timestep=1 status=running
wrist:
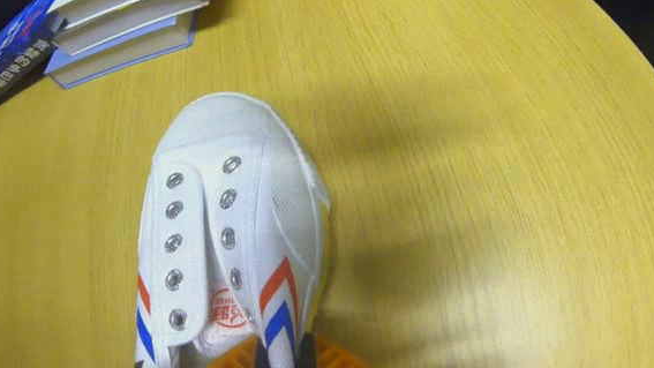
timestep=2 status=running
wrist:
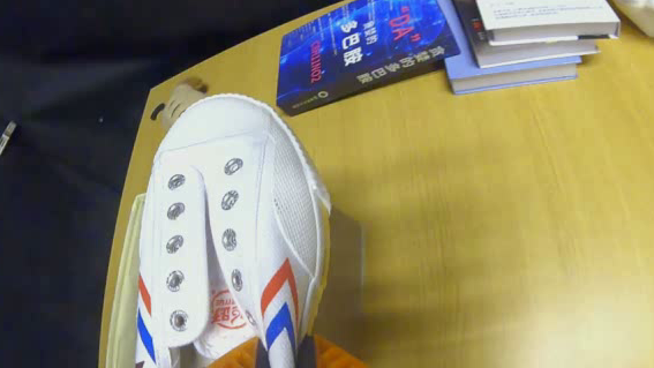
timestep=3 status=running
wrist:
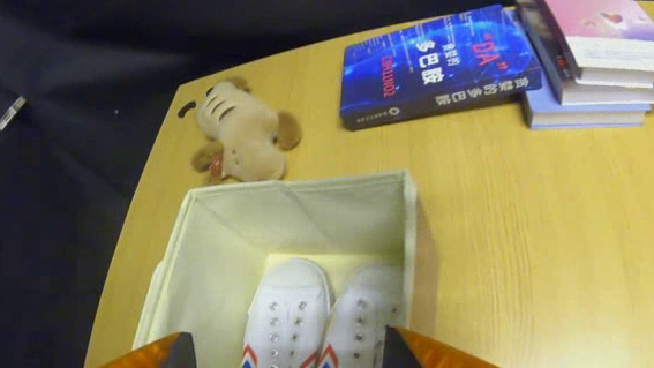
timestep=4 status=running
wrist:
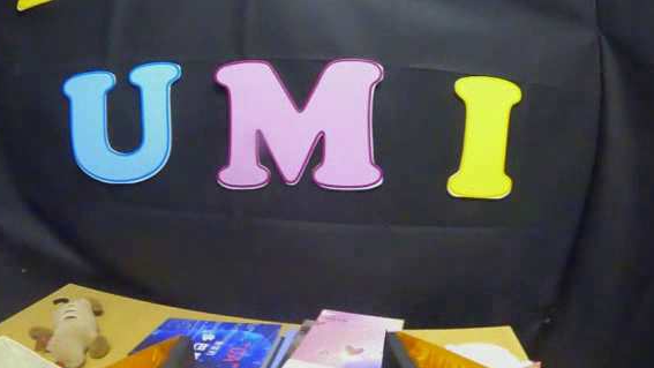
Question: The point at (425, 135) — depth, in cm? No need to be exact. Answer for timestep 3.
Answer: 48 centimeters

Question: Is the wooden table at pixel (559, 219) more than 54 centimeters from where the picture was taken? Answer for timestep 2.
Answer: no

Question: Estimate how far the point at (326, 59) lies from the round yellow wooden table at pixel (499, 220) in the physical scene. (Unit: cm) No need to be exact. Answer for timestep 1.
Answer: 17 centimeters

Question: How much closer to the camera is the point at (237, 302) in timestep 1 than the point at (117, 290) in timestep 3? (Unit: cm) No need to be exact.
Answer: 39 centimeters

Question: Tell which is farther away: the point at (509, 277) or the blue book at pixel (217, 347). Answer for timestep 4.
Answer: the point at (509, 277)

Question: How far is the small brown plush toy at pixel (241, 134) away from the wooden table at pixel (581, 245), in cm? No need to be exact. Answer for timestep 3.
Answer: 45 centimeters

